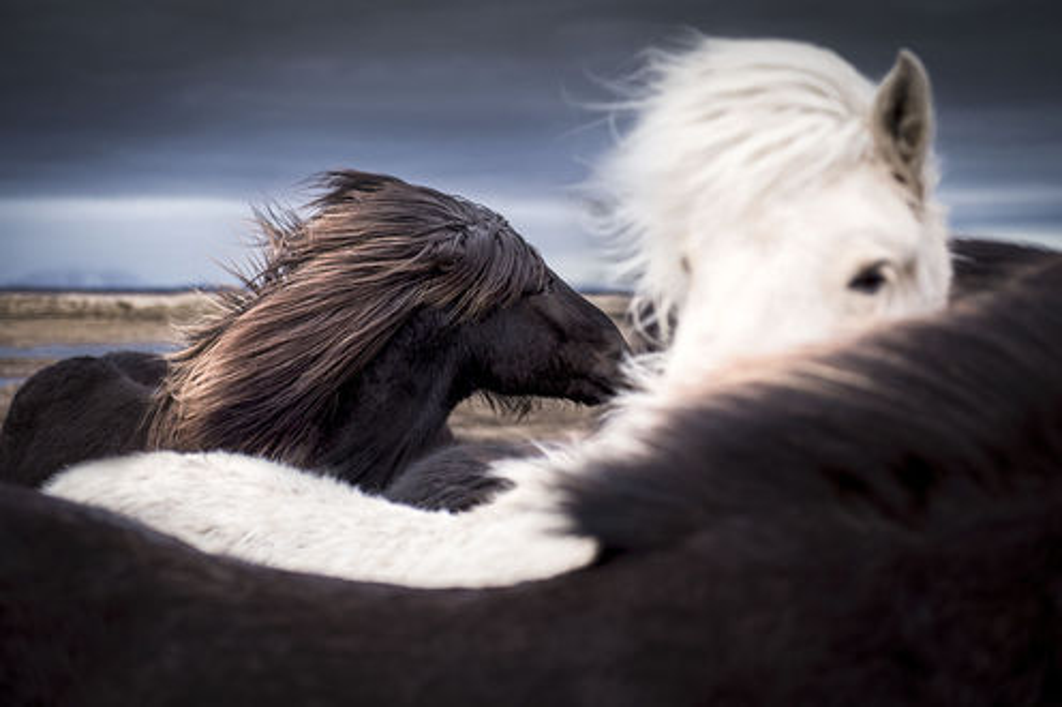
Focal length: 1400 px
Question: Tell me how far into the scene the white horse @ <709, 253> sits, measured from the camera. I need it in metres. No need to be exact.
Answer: 2.1m from the camera.

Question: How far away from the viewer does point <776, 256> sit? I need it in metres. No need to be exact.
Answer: It's roughly 2.0m from the lens.

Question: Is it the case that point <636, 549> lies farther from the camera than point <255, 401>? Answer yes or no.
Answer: no

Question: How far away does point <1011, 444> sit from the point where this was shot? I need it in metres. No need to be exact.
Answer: 1.5m, roughly.

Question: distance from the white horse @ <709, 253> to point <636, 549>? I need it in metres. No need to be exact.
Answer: The distance is about 0.7m.

